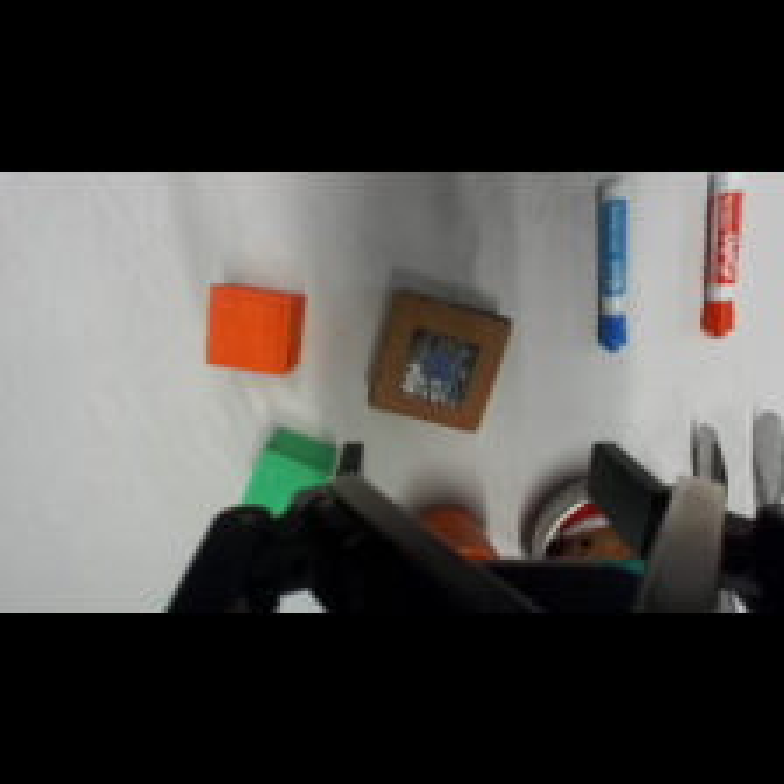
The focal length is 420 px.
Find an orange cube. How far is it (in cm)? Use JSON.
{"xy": [257, 327], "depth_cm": 29.6}
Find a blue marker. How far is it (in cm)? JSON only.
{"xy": [610, 264], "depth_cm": 32.6}
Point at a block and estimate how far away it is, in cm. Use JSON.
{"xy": [439, 358], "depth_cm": 31.7}
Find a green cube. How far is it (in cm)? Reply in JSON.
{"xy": [292, 470], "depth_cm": 32.2}
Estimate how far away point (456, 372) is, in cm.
32.0
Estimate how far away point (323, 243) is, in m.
0.33
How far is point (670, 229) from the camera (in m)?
0.33
